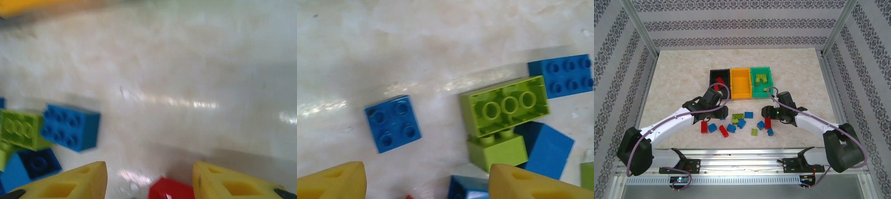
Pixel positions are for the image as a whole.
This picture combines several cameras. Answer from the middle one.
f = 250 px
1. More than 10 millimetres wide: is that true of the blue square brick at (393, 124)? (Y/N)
Y
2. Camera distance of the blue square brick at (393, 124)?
0.166 metres
